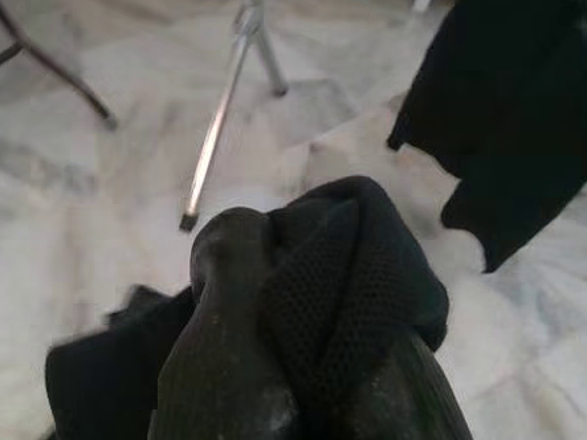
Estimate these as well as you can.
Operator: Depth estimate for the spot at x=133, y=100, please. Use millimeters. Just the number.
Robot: 1113
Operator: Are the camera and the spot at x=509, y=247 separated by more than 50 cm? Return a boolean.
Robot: True
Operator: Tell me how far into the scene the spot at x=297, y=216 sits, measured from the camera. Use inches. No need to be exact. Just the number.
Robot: 4
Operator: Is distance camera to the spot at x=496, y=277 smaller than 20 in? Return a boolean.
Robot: False
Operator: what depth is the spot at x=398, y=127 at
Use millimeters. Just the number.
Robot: 1011
